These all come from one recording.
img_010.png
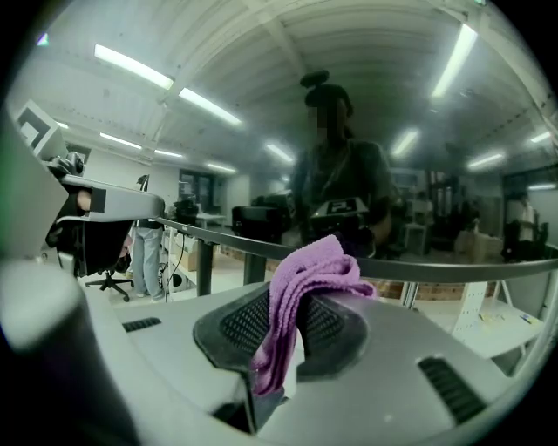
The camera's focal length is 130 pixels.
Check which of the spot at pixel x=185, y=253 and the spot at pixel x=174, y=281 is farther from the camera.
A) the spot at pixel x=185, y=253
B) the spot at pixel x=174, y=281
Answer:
B)
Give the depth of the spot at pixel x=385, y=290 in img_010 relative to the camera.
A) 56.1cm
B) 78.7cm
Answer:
B)
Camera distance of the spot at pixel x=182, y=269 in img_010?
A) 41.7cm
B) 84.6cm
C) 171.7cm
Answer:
B)
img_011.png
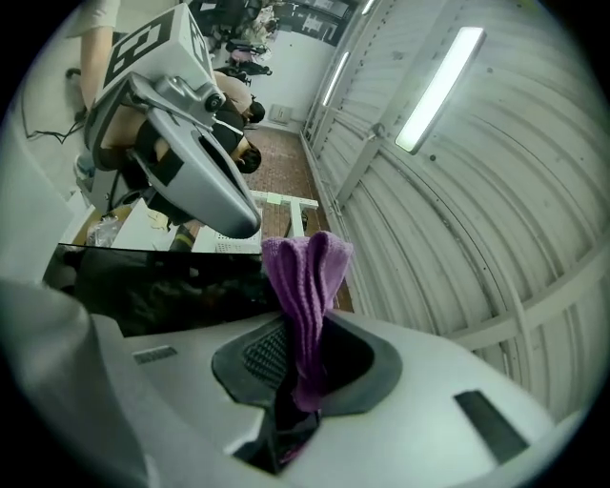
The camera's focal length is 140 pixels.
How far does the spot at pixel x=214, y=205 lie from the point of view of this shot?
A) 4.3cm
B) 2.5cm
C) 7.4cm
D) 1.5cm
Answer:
C)
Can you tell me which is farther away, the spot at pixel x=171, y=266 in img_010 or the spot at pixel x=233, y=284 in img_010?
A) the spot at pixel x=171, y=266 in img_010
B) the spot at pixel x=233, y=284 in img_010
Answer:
A)
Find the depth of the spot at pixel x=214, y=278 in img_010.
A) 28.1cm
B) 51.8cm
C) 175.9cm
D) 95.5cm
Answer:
D)
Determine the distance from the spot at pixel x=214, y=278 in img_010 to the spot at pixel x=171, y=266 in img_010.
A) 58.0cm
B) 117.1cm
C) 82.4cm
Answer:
A)
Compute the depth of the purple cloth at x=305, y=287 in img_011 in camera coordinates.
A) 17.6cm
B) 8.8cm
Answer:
B)
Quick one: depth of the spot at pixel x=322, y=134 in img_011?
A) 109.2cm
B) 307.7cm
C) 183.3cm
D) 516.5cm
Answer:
B)
